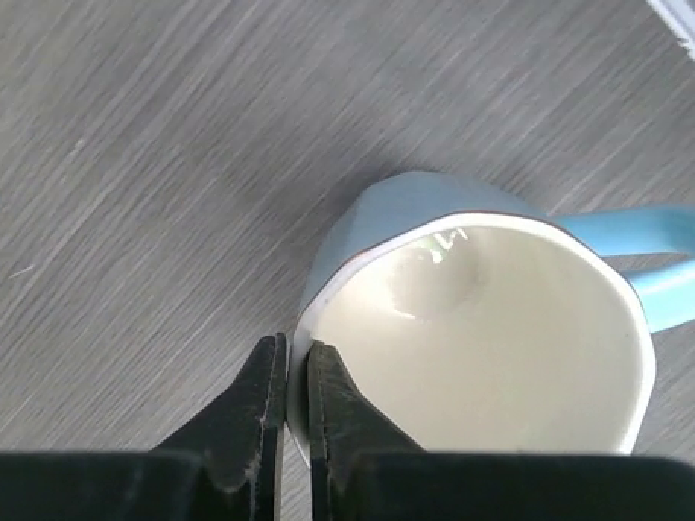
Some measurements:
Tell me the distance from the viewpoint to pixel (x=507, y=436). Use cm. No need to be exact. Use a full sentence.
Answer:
Pixel (x=507, y=436) has a depth from the camera of 17 cm.
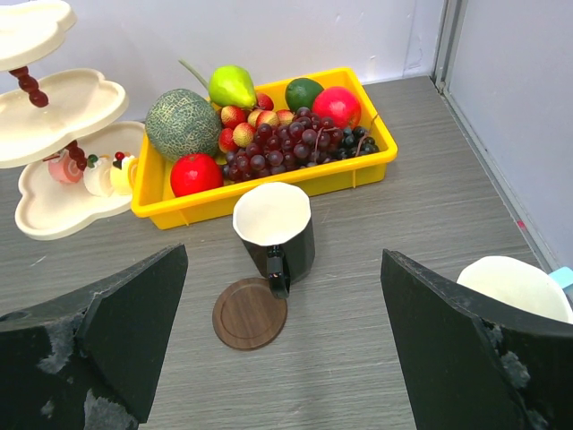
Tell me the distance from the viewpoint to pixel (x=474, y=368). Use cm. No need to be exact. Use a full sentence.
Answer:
Pixel (x=474, y=368) has a depth from the camera of 7 cm.
